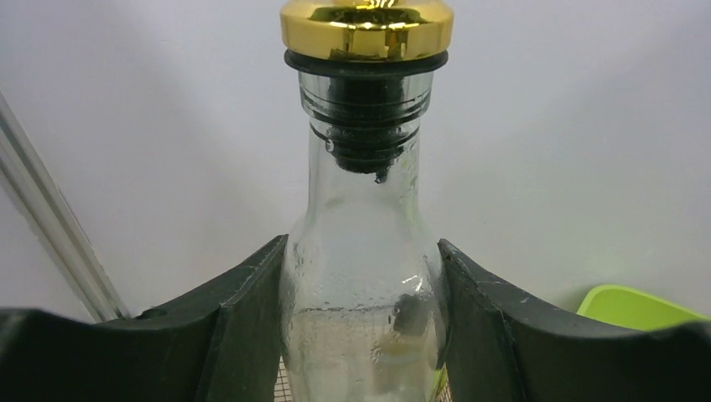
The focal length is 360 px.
Under 10 cm from the camera, the surface at (375, 125)? Answer: Yes.
Need the closer of the surface at (158, 233) and the surface at (397, 337) to the camera. Answer: The surface at (397, 337).
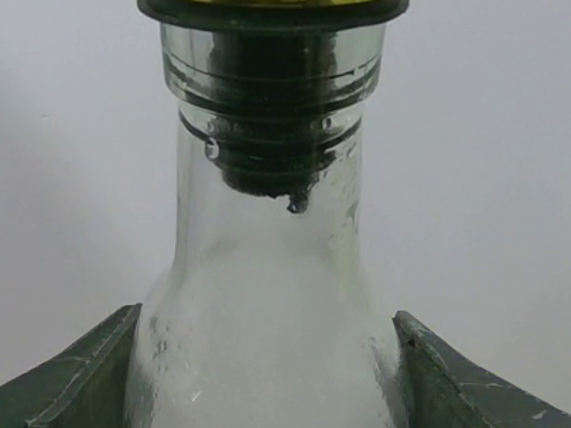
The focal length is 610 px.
Under 100 cm from the camera, the surface at (101, 208)? Answer: Yes.
Need the closer of the surface at (502, 417) and the surface at (486, 112) to the camera. Answer: The surface at (502, 417).
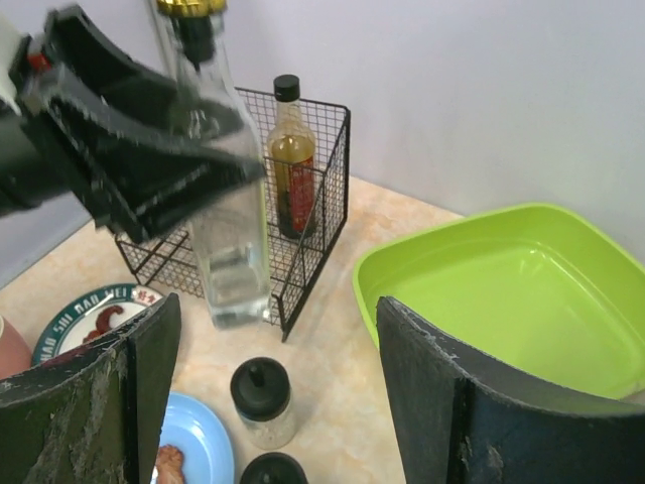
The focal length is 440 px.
Under 94 cm from the camera, the surface at (282, 187)? Answer: Yes.
Need the closer of the surface at (9, 142) and the surface at (410, 378) to the camera. Answer: The surface at (410, 378).
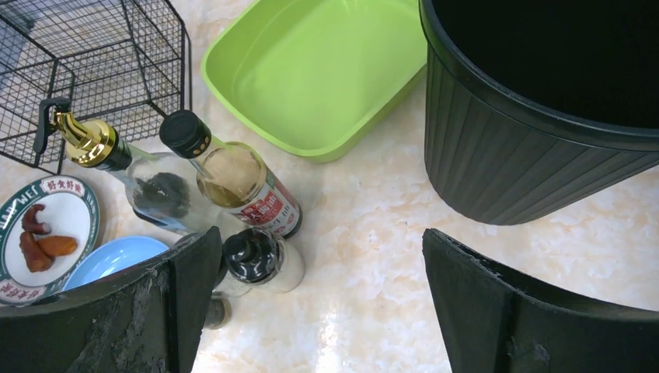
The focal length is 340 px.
Under 90 cm from the camera, the surface at (80, 275)? Answer: Yes.
Need the closer of the surface at (217, 18) and the surface at (165, 162) to the camera. Answer: The surface at (165, 162).
